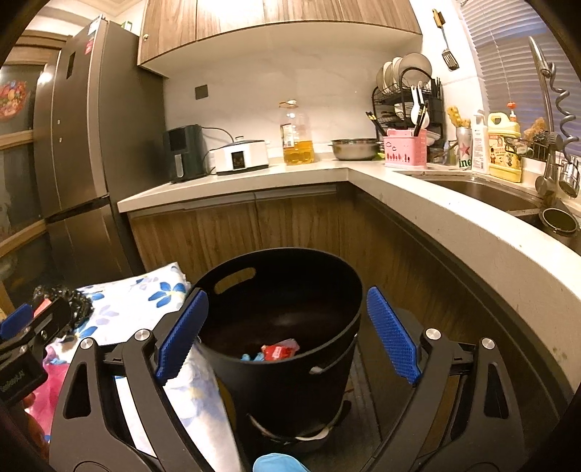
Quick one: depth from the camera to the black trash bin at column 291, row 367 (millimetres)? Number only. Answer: 165
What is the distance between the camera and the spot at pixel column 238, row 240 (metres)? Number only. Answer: 0.85
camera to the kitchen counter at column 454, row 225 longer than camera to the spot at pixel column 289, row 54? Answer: No
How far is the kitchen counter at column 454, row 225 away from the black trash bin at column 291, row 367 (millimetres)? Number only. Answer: 226
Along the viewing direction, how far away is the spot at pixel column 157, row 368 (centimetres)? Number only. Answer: 6
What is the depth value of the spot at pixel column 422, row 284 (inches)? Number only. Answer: 13
